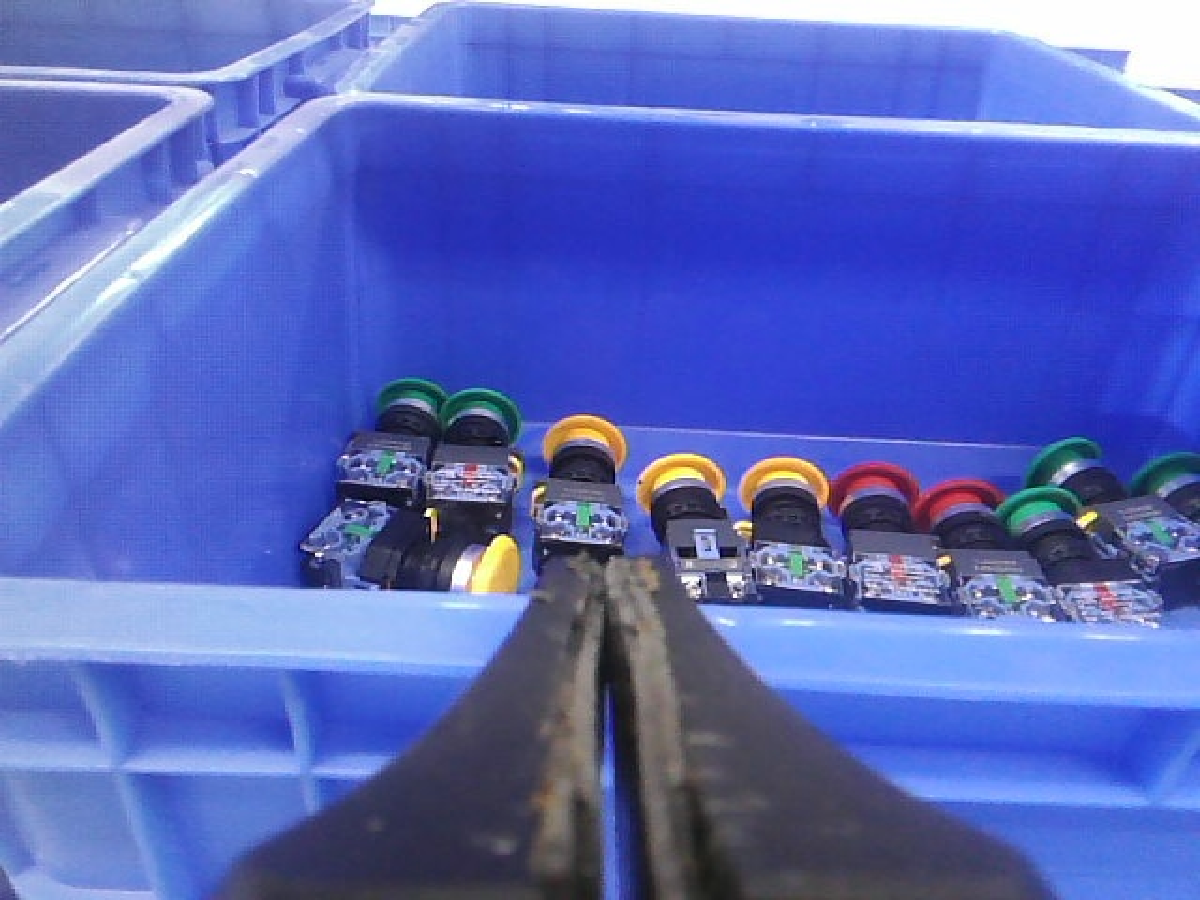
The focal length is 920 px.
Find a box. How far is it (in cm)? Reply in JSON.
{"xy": [497, 51], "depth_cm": 67.2}
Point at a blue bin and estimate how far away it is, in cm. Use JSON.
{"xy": [940, 299], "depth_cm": 43.3}
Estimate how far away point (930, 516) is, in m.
0.393
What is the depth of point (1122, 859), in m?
0.177
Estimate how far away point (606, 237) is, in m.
0.418
